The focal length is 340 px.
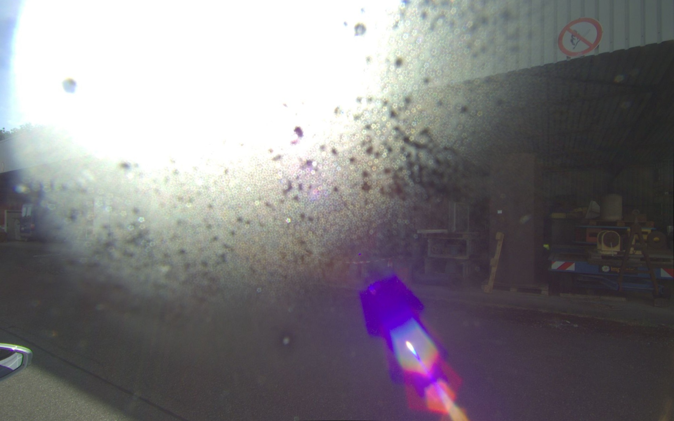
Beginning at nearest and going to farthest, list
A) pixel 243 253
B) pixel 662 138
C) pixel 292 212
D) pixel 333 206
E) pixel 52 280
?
1. pixel 52 280
2. pixel 243 253
3. pixel 662 138
4. pixel 292 212
5. pixel 333 206

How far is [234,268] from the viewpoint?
9276mm

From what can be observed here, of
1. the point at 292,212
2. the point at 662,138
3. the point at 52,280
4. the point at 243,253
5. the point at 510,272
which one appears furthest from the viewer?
the point at 292,212

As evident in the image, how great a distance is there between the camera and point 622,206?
8.33 metres

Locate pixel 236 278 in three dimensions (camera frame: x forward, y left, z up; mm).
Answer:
(8429, 2481, -1447)

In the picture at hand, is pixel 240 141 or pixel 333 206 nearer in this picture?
pixel 240 141

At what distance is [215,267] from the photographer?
995 centimetres

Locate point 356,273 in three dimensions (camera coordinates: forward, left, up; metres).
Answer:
(8.30, -0.45, -1.30)

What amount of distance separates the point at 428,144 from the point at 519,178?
8909mm

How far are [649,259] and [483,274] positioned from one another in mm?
4168

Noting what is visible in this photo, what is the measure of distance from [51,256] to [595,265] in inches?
663

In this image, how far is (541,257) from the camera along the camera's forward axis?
7721mm

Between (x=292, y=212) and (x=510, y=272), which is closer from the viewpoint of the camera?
(x=510, y=272)

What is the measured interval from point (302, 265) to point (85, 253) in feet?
31.2

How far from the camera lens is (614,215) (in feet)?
27.4

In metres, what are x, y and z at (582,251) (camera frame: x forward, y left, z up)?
(7.80, -5.56, -0.74)

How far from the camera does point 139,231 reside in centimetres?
1229

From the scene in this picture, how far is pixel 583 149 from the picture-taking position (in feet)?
48.3

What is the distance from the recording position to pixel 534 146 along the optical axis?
14.8m

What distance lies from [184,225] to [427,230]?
8821 mm

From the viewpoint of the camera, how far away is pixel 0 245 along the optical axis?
697 inches

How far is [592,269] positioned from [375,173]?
52.6 ft

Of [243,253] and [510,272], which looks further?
[243,253]
